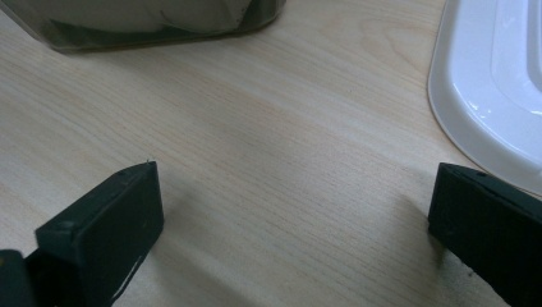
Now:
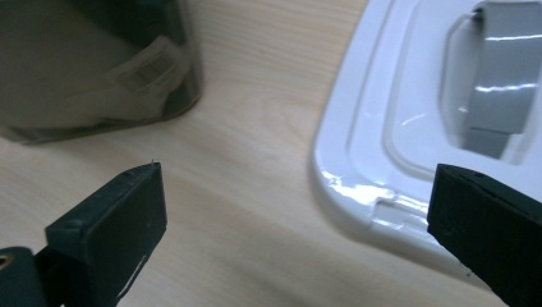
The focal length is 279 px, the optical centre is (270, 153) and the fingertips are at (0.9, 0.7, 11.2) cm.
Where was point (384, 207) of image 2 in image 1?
out of view
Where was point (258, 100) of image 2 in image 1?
[354, 21]
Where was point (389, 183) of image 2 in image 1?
out of view
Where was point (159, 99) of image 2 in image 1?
[241, 3]
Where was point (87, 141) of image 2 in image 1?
[141, 54]
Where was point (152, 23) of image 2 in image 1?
out of view
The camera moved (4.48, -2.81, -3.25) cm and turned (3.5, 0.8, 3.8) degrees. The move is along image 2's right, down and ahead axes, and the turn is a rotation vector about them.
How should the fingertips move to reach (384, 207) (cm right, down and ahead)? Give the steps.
Same point in image 1: out of view, so can't triangulate
Estimated depth: about 13.1 cm
Right of the camera = (x - centre x) * depth / focal length = (384 - 270) * 13.1 / 279 = 5.4 cm
Down from the camera = (y - centre y) * depth / focal length = (207 - 153) * 13.1 / 279 = 2.5 cm
Offset = (right, down, depth) - fingertips = (5.4, 2.5, 13.1) - (0.9, 0.7, 11.2) = (4.5, 1.8, 1.9) cm
Would the fingertips close on that exact spot? no
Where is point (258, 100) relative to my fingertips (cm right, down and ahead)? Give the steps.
Same point in image 1: (354, 21)
Lens distortion: small
Without the rotation = (354, 21) rotated by (-3.5, -0.8, -3.8) degrees = (339, 37)
Shift in x = 339 - 258 = 81 px
Pixels from centre = 339 - 270 = 69 px
Depth = (focal length * move right - pixels from centre * move ahead) / shift = (279 * 4.48 - 69 * (-3.25)) / 81 = (1249.92 - (-224.25)) / 81 = 1474.17 / 81 = 18.2 cm
Right of the camera = (x - centre x) * depth / focal length = (258 - 270) * 18.2 / 279 = -0.8 cm
Down from the camera = (y - centre y) * depth / focal length = (100 - 153) * 18.2 / 279 = -3.5 cm
Offset = (right, down, depth) - fingertips = (-0.8, -3.5, 18.2) - (0.9, 0.7, 11.2) = (-1.7, -4.2, 7.0) cm
Would the fingertips close on that exact spot? no
